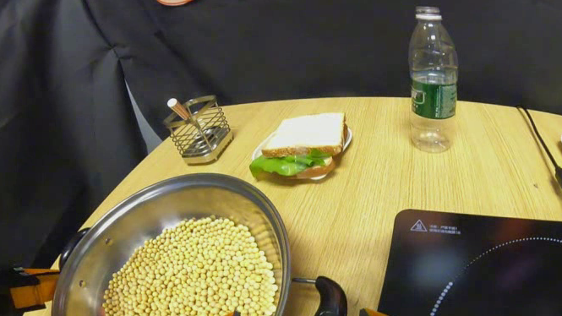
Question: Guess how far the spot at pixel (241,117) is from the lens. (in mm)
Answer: 668 millimetres

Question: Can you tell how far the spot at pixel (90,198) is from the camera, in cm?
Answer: 100.2 centimetres

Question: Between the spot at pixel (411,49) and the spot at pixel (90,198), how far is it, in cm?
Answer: 125.6 centimetres

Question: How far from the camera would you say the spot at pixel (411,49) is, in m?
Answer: 0.301 metres

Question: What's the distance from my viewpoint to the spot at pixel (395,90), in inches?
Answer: 23.8 inches

